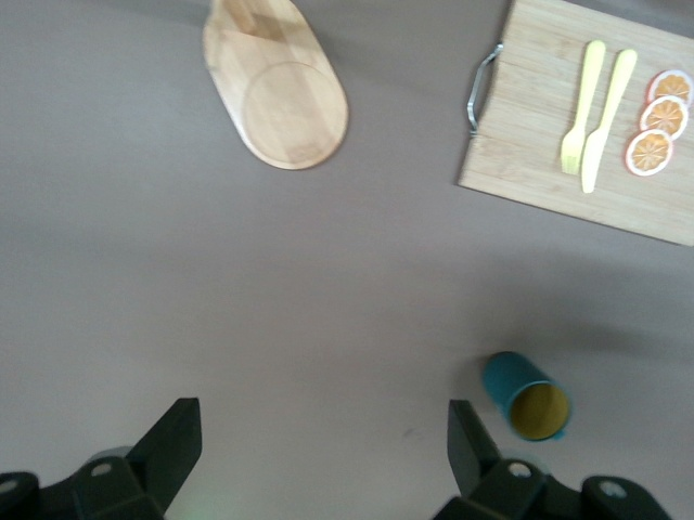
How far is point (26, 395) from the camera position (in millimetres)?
588

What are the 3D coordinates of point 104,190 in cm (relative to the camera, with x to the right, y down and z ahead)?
(-31.7, -9.6, 53.8)

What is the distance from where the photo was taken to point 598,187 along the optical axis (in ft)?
1.764

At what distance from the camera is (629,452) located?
630mm

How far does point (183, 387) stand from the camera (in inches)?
23.27

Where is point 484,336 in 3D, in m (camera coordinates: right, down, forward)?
(0.188, 0.101, 0.589)

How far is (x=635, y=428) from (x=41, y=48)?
955 millimetres

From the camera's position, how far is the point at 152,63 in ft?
1.679

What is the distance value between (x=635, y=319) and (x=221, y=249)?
1.916 ft

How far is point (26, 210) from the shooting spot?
54.0cm

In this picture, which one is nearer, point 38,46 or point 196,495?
point 38,46

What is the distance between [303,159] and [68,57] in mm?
309

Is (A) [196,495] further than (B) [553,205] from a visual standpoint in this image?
Yes

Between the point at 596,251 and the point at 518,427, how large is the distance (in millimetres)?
259

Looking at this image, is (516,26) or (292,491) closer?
(516,26)

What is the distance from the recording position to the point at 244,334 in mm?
579

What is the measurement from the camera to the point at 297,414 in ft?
1.979
